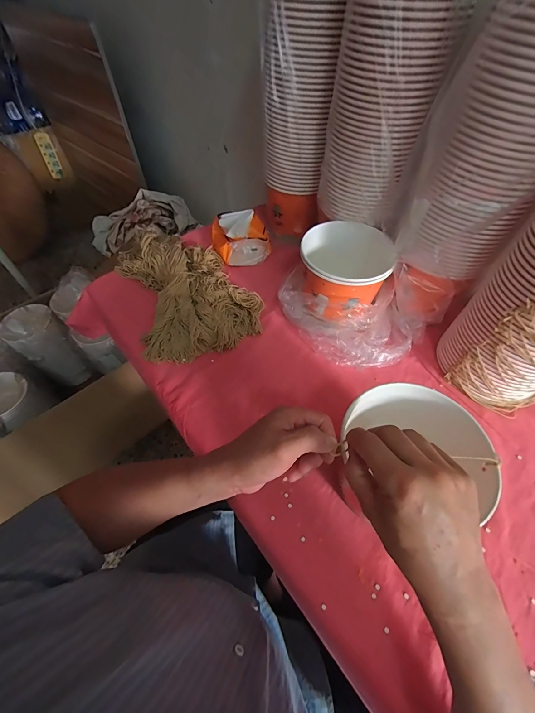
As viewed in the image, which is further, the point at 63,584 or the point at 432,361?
the point at 432,361

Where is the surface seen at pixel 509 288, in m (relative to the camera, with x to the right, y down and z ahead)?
(0.322, -0.090, 0.396)

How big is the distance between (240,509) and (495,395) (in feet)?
1.450

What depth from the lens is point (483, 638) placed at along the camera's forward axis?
0.701 ft

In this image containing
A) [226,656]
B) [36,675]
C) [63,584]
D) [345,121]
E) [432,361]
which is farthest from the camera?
[432,361]

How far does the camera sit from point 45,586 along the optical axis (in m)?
0.249

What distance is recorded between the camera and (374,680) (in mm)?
330

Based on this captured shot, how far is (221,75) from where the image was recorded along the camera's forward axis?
3.254ft

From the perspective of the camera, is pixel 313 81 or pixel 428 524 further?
pixel 313 81

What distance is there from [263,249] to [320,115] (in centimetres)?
26.6

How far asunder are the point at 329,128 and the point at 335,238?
0.175m

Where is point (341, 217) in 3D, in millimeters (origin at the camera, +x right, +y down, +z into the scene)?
(139, -260, 558)

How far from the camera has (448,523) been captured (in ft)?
0.730

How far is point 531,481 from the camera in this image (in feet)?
1.416

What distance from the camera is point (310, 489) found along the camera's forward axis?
0.427 meters

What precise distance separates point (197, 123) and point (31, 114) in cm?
133.3

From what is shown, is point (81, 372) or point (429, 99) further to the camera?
point (81, 372)

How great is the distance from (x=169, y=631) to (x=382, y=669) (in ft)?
0.807

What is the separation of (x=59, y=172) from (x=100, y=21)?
1.013 meters

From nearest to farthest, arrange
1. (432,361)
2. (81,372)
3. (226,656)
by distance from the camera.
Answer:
(226,656) < (432,361) < (81,372)

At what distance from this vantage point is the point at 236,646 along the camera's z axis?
0.326 metres

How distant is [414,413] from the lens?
36.9 cm

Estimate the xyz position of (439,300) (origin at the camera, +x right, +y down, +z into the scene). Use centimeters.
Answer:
(28.9, -9.4, 50.0)
